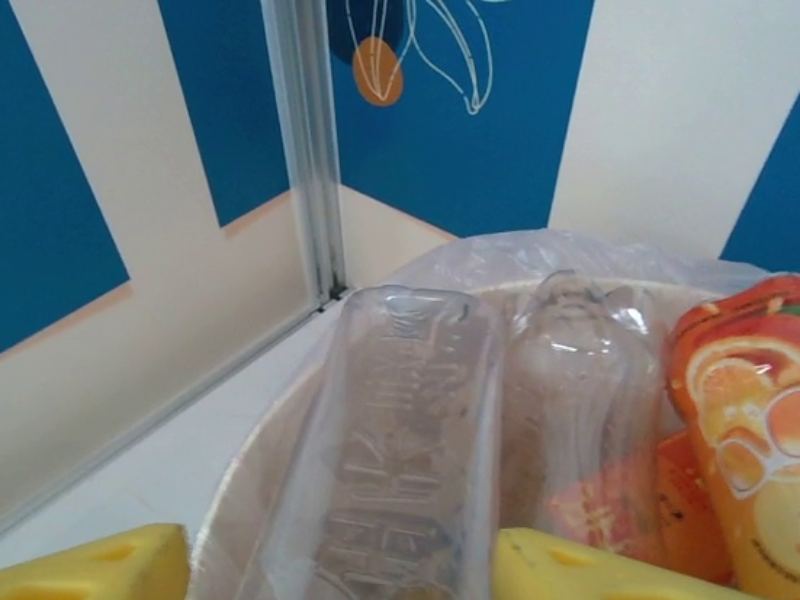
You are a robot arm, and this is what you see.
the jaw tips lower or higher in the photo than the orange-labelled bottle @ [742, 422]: lower
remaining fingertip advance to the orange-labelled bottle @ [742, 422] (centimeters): 7.2
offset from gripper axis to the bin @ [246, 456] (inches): 1.2 left; 1.8 down
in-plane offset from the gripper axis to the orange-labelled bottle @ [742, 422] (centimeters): 11.9 right; 2.2 down
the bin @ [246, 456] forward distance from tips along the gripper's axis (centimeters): 8.7
